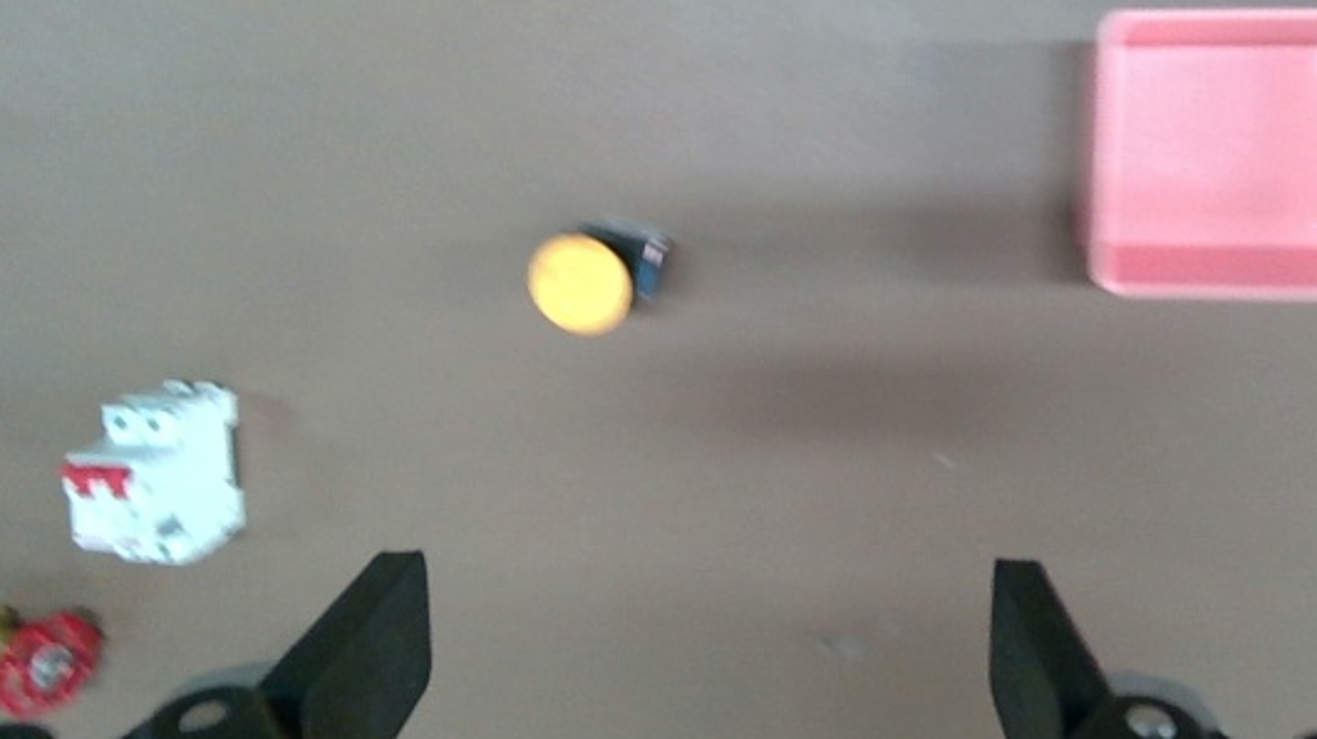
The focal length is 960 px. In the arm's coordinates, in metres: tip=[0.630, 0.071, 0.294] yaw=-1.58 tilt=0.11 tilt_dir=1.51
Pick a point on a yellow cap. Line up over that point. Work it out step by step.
Yellow cap: at (581, 286)
Where the gripper would land: (823, 291)
Gap right in the image ≈ -0.089 m
Gap up in the image ≈ 0.016 m
Image right, in the arm's axes = (cos(yaw), sin(yaw)) = (cos(-1.58), sin(-1.58)) = (-0.009, -1.000)
Image up, in the arm's axes = (-sin(yaw), cos(yaw)) = (1.000, -0.009)
Move = gap right × image right + gap up × image up = -0.089 × (-0.009, -1.000) + 0.016 × (1.000, -0.009) = (0.017, 0.089) m
Goal = tip + move = (0.630, 0.071) + (0.017, 0.089) = (0.647, 0.160) m
Length of the move = √(0.017² + 0.089²) = 0.091 m
Lined up before moving (within 0.02 m)? 0.091 ≥ 0.02, so no
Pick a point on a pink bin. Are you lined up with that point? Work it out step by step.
Pink bin: at (1308, 154)
Where the gripper would land: (823, 291)
Gap right in the image ≈ 0.218 m
Gap up in the image ≈ 0.064 m
Image right, in the arm's axes = (cos(yaw), sin(yaw)) = (cos(-1.58), sin(-1.58)) = (-0.009, -1.000)
Image up, in the arm's axes = (-sin(yaw), cos(yaw)) = (1.000, -0.009)
Move = gap right × image right + gap up × image up = 0.218 × (-0.009, -1.000) + 0.064 × (1.000, -0.009) = (0.062, -0.219) m
Goal = tip + move = (0.630, 0.071) + (0.062, -0.219) = (0.692, -0.148) m
Length of the move = √(0.062² + (-0.219)²) = 0.228 m
Lined up (within 0.02 m)? 0.228 ≥ 0.02, so no
